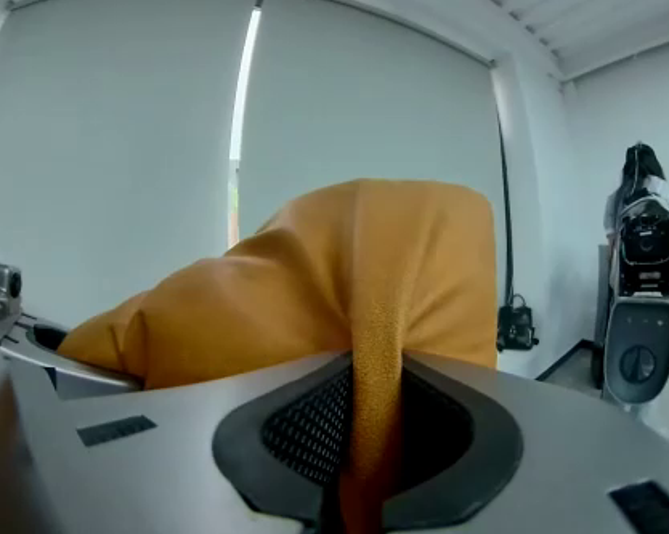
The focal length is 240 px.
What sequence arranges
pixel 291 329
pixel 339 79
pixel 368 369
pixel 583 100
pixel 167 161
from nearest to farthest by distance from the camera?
pixel 368 369 < pixel 291 329 < pixel 167 161 < pixel 339 79 < pixel 583 100

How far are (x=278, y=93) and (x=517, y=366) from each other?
76.89 inches

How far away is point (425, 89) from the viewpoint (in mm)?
1052

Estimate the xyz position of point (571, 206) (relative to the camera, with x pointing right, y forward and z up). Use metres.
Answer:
(1.850, 1.298, 0.415)

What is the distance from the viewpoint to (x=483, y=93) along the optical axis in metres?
1.186

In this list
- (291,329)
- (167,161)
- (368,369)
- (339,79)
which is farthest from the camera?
(339,79)

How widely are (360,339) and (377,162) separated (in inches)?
41.81

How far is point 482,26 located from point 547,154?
1.029 metres

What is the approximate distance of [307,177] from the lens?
938mm

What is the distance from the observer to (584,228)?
4.552 ft

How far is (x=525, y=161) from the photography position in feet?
3.861

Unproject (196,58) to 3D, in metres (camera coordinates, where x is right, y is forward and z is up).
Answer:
(-0.632, 0.750, 0.828)

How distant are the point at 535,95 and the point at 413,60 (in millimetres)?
1043

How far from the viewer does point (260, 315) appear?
0.128 meters

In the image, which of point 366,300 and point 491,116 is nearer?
point 366,300

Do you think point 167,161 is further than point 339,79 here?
No

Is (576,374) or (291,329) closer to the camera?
(291,329)

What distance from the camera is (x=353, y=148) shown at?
3.212 ft

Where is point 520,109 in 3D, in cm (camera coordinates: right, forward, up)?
(123.7, 110.4, 104.5)

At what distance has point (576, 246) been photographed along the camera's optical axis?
4.444ft

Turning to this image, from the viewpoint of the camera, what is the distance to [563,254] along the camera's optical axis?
1294 mm

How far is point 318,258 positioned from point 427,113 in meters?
1.348

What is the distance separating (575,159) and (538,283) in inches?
49.02
